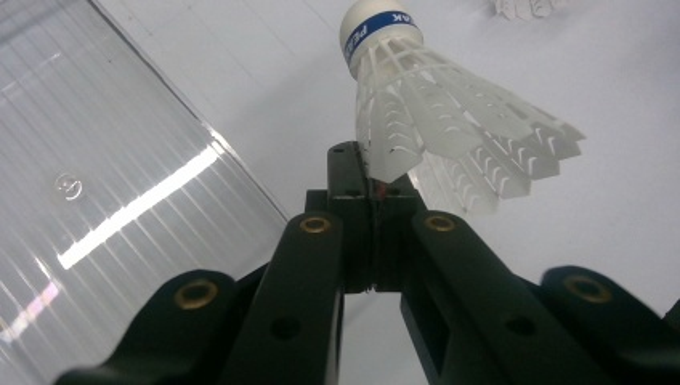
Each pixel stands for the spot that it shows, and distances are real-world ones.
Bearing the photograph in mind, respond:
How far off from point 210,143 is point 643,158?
283 millimetres

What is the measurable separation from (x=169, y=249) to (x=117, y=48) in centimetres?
13.0

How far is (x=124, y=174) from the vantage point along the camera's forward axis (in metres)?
0.203

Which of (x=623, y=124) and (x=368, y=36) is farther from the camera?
(x=623, y=124)

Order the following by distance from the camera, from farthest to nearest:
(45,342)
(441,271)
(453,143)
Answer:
1. (45,342)
2. (453,143)
3. (441,271)

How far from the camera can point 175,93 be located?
213mm

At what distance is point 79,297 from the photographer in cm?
19.0

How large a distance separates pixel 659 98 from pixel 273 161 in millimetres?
267

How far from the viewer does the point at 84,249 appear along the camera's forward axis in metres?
0.194

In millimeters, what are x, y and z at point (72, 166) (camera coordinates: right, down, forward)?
(-156, -16, 201)

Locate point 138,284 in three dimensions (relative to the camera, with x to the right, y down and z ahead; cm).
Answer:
(-11.3, 5.1, 19.3)

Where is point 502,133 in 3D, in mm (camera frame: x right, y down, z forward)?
(41, -15, 88)

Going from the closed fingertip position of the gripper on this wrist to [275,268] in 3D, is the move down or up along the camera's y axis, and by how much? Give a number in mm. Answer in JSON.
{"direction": "down", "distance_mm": 19}

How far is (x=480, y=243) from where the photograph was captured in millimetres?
74

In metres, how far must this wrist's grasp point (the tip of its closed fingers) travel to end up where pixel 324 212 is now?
0.019

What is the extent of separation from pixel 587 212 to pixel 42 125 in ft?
1.114

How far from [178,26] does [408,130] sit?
200 millimetres

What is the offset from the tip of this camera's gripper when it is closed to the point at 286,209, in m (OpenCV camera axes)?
(-0.037, 0.014, 0.099)

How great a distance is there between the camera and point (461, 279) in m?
0.063

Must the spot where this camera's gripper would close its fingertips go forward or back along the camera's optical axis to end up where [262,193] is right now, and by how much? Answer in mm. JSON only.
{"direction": "forward", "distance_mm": 100}

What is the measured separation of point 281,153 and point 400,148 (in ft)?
0.440

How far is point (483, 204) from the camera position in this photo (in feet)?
0.347

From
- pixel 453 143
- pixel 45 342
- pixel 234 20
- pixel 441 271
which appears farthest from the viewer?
pixel 234 20

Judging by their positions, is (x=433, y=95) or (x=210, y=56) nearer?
(x=433, y=95)

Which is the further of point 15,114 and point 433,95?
point 15,114

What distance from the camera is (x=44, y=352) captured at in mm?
184

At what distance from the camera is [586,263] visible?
0.216 m
